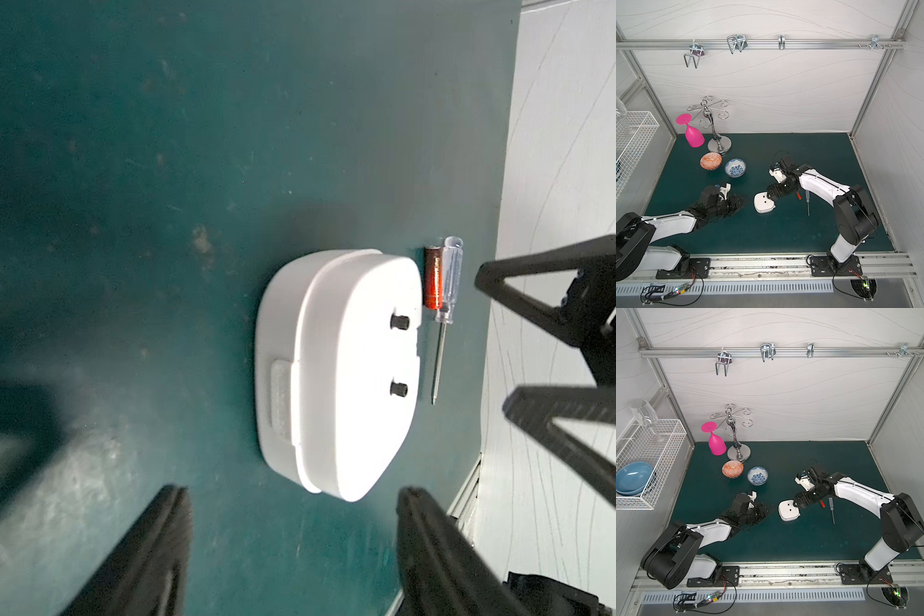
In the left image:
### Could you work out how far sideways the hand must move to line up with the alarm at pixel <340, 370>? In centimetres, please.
Right: 1.5 centimetres

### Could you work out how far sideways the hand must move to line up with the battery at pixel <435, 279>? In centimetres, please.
Right: 11.2 centimetres

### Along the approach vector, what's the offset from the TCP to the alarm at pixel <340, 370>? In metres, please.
Around 0.048 metres

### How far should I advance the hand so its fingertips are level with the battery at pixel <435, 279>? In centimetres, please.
Around 22.8 centimetres

